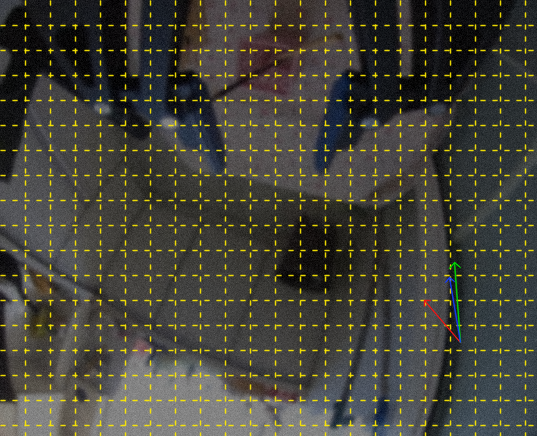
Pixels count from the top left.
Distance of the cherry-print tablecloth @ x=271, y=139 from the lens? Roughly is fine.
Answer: About 47 centimeters.
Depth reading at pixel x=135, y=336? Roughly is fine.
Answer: About 109 centimeters.
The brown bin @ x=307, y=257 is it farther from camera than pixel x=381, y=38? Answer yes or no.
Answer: Yes.
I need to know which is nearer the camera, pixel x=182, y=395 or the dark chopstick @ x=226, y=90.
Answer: The dark chopstick @ x=226, y=90.
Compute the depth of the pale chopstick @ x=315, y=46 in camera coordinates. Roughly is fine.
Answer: About 17 centimeters.
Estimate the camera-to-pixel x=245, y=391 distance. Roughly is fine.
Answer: About 95 centimeters.
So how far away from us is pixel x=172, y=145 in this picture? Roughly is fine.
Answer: About 61 centimeters.
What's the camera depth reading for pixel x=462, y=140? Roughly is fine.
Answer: About 29 centimeters.
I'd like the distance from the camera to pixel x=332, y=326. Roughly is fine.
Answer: About 97 centimeters.
